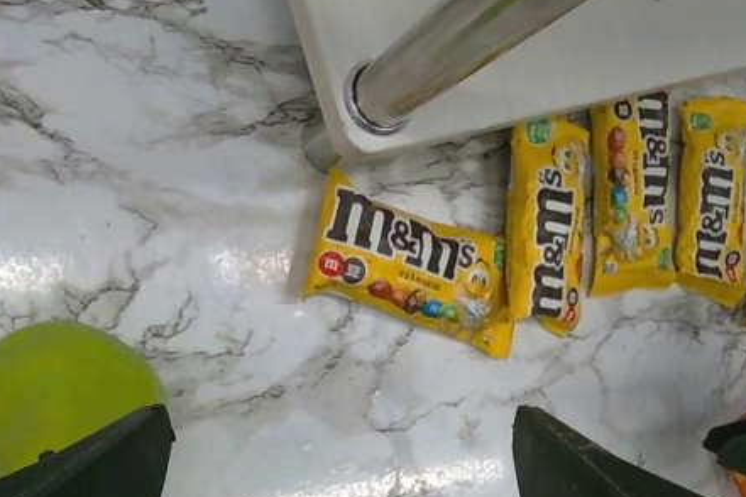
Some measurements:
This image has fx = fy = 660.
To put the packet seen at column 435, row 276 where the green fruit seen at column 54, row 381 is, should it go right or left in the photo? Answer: left
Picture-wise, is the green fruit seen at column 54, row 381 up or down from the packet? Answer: down
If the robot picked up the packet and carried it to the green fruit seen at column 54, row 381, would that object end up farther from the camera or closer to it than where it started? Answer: closer
